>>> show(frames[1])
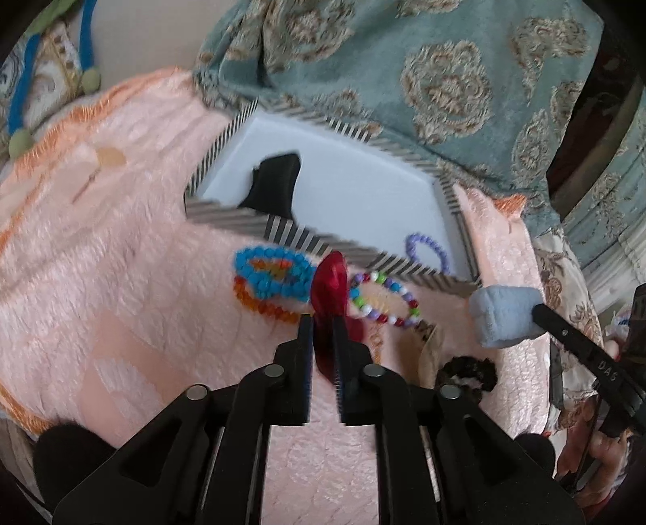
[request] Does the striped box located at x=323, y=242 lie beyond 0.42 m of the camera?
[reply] No.
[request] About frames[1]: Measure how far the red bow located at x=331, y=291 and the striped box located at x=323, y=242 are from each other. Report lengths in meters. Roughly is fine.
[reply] 0.10 m.
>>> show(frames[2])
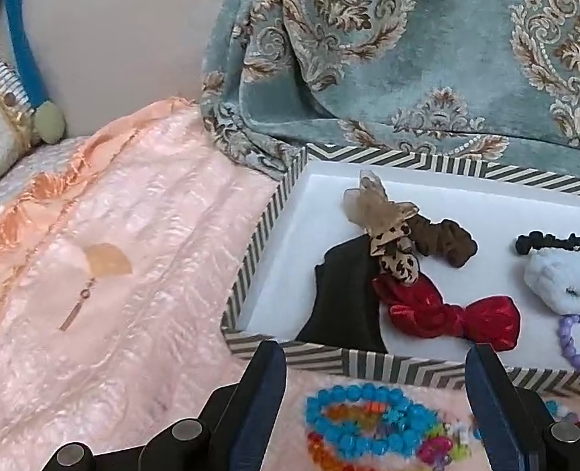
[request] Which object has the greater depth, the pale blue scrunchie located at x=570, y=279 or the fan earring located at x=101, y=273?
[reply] The fan earring.
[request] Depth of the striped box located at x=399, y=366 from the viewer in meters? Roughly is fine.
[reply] 0.23 m.
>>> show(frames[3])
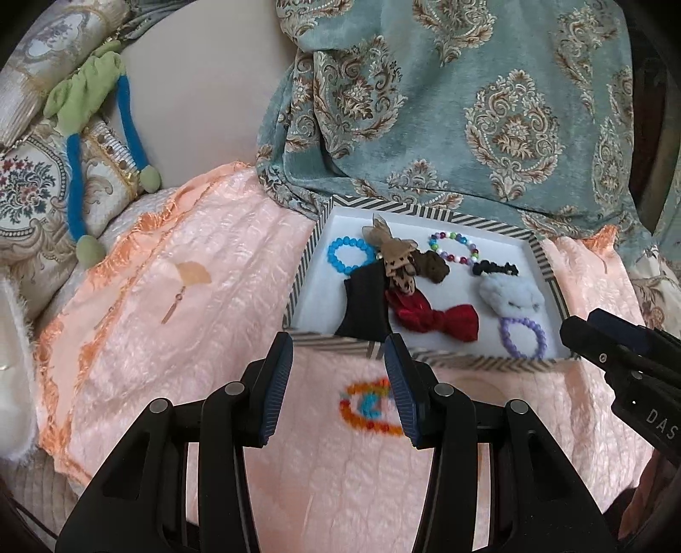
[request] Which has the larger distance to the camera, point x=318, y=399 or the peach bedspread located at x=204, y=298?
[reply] The peach bedspread located at x=204, y=298.
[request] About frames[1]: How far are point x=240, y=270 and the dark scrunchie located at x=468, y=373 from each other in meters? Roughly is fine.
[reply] 0.23 m.
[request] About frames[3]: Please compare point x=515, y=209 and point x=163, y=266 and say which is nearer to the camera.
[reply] Point x=163, y=266.
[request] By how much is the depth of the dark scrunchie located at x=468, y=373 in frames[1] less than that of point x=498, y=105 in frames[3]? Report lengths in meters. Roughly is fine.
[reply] 0.13 m.
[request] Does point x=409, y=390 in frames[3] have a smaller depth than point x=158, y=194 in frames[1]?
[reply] Yes.
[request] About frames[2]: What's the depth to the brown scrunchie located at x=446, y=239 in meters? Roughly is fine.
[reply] 0.31 m.
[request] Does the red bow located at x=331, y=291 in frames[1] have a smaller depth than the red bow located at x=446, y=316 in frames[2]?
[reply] Yes.
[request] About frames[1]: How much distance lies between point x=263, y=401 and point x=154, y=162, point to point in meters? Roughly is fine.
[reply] 0.26 m.
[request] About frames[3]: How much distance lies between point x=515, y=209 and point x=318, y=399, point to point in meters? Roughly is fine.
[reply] 0.47 m.
